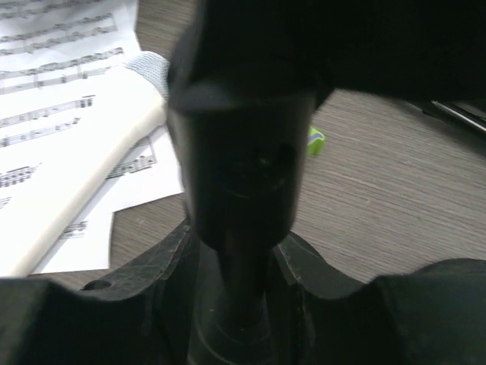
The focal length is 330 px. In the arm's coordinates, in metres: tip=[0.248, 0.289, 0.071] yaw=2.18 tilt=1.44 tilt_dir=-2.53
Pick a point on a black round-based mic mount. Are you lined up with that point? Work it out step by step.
Black round-based mic mount: at (241, 176)
Spot straight below the gripper: (230, 266)
Gap right in the image: about 0.004 m
Gap up in the image: about -0.024 m, after correcting for the viewing angle (in raw pixels, the point is above the landing spot)
Image right, in the arm's axes = (cos(yaw), sin(yaw)) = (cos(2.18), sin(2.18)) = (-0.572, 0.820)
Image up, in the arm's axes = (-sin(yaw), cos(yaw)) = (-0.820, -0.572)
Move = gap right * image right + gap up * image up = 0.004 * (-0.572, 0.820) + (-0.024) * (-0.820, -0.572) = (0.017, 0.017) m
Target = tip + move = (0.248, 0.289) + (0.017, 0.017) = (0.265, 0.306) m
Distance to move = sqrt(0.017^2 + 0.017^2) = 0.024 m
Lined up (within 0.02 m)? 0.024 >= 0.02, so no
